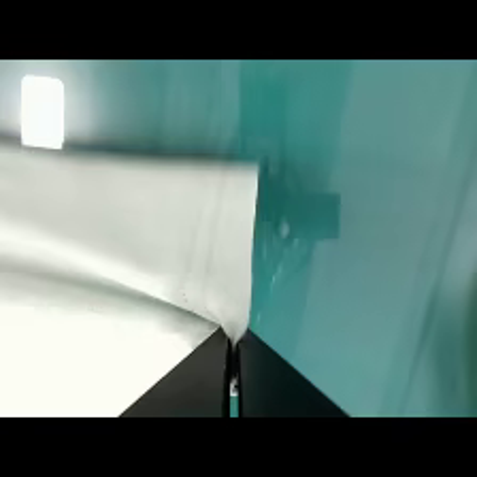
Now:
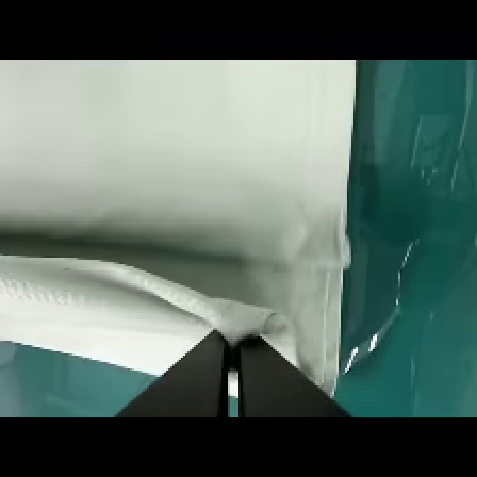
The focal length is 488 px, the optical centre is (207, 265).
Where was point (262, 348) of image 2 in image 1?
on the gripper
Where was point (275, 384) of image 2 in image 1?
on the gripper
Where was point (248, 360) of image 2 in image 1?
on the gripper
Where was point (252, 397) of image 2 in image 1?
on the gripper
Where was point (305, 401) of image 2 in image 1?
on the gripper
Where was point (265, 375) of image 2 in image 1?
on the gripper
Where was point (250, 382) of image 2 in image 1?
on the gripper
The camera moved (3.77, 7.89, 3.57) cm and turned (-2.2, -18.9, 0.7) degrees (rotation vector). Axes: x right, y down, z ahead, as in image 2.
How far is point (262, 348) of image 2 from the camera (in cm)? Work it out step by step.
In image 1: it moves with the camera, so can't triangulate
Estimated depth ~ 14.2 cm
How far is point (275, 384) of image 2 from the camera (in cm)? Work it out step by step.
In image 1: it moves with the camera, so can't triangulate
Estimated depth ~ 11.8 cm
